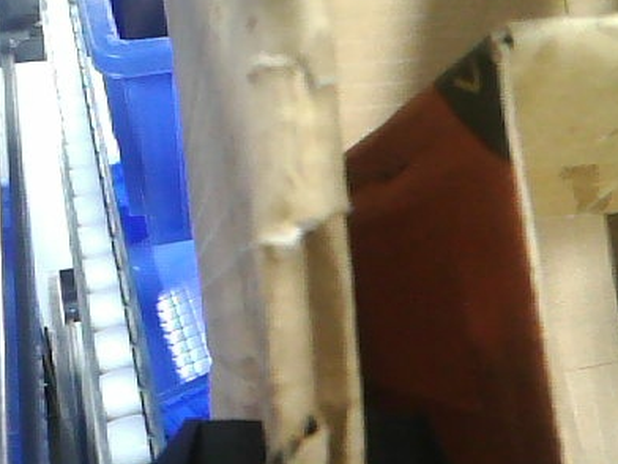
Q1. Tell me which of point (494, 21) and the brown cardboard box seen at (254, 136) sits nearer to the lens.
A1. The brown cardboard box seen at (254, 136).

Q2. Between point (312, 325) and point (96, 179), which is further from where the shot was taken?
A2. Point (96, 179).

Q3. So how far is point (420, 324) from the brown cardboard box seen at (254, 136) (cm)?
A3. 6.4 cm.

Q4. Measure how much further back point (610, 234) is relative to point (208, 210). (in cm)
A4. 13.8 cm.

Q5. Please tell me the depth of point (22, 447) as seen from the camera. (in cm)
A5. 44.9 cm.

Q6. Say the depth of point (420, 324). (in cm)
A6. 13.6 cm.

